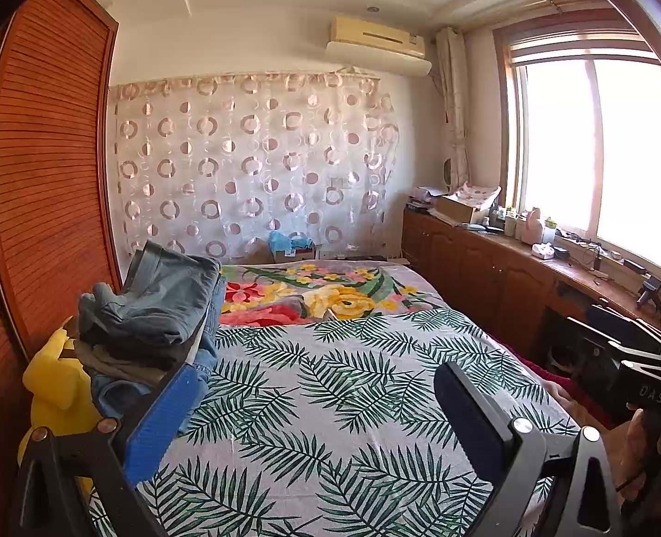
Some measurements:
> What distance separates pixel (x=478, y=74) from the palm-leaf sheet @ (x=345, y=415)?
approx. 2.5 m
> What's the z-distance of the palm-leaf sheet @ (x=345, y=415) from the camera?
approx. 0.3 m
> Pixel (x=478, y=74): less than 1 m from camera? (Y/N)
N
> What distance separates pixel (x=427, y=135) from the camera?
approx. 2.2 m
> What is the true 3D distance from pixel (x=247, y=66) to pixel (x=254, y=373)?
approx. 2.2 m
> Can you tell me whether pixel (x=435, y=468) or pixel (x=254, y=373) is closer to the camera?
pixel (x=435, y=468)
